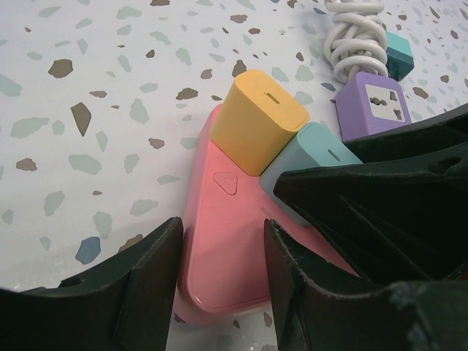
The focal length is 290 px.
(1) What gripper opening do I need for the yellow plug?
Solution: 4.7 cm.
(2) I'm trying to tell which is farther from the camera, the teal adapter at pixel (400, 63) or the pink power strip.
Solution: The teal adapter.
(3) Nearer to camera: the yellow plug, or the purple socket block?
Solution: The yellow plug.
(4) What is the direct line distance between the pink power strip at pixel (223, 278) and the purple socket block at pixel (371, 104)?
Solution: 19.0 cm.
